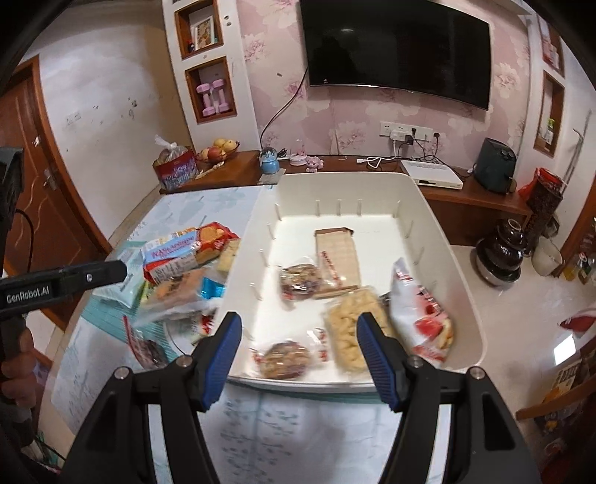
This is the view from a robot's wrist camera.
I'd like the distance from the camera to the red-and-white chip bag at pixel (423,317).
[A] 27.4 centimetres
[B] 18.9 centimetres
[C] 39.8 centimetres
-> B
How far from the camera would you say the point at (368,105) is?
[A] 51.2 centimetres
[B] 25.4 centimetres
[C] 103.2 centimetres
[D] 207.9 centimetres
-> C
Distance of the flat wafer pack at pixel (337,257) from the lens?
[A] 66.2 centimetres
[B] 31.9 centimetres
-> B
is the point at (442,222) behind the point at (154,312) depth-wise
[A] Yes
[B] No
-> A
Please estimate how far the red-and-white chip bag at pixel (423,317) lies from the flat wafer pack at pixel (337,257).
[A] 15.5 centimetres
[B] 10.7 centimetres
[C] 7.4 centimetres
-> A
